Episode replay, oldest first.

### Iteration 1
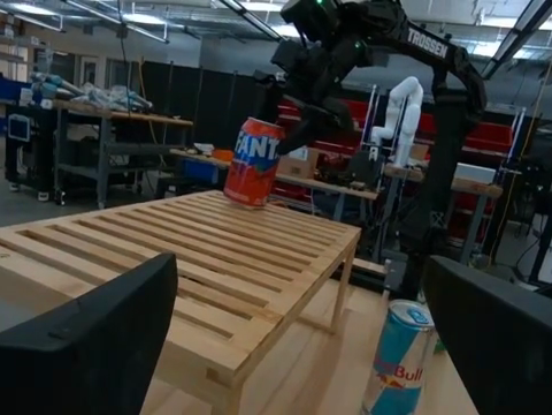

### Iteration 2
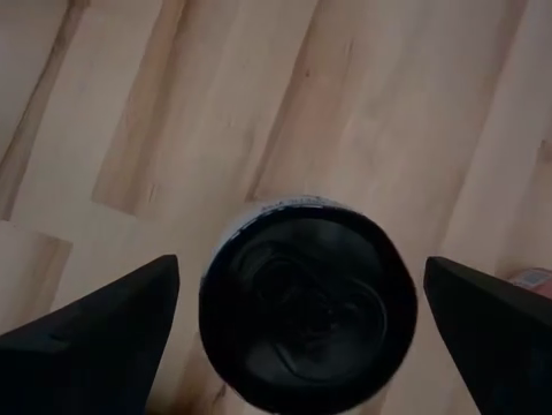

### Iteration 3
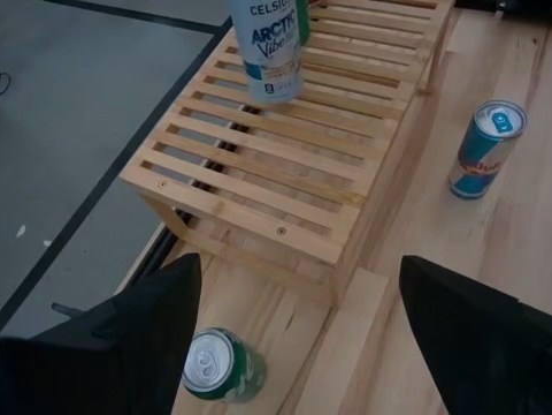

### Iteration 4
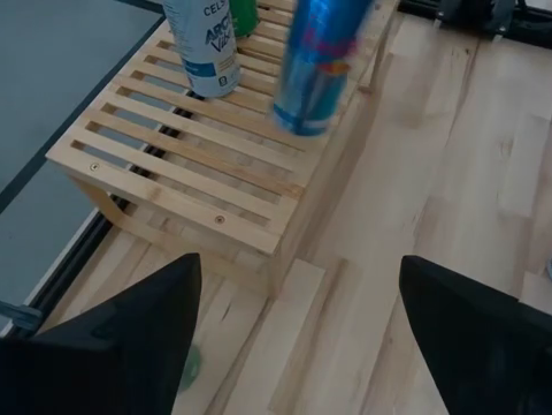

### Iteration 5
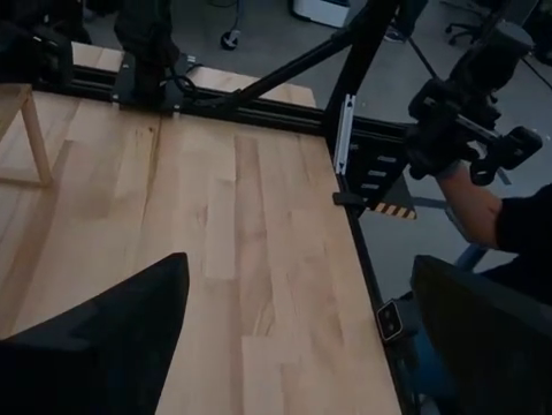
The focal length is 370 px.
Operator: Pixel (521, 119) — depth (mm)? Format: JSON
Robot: {"estimate_mm": 3558}
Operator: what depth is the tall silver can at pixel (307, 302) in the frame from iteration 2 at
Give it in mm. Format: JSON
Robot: {"estimate_mm": 93}
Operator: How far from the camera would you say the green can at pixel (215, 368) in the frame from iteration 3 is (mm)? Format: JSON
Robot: {"estimate_mm": 332}
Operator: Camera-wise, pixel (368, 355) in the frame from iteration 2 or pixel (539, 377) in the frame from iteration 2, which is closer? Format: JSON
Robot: {"estimate": "pixel (539, 377) in the frame from iteration 2"}
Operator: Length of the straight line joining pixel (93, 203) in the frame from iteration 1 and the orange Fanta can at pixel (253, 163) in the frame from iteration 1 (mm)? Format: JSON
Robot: {"estimate_mm": 3660}
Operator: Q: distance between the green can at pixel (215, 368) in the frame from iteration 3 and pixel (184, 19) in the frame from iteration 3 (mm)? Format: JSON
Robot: {"estimate_mm": 2495}
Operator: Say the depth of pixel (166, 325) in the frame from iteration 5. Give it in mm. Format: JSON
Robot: {"estimate_mm": 87}
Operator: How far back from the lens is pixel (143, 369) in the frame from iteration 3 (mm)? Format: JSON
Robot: {"estimate_mm": 66}
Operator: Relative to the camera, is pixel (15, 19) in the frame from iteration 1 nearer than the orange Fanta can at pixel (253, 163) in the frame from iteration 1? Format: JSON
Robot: {"estimate": false}
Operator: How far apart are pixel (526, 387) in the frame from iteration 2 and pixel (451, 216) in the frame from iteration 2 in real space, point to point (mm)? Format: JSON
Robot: {"estimate_mm": 207}
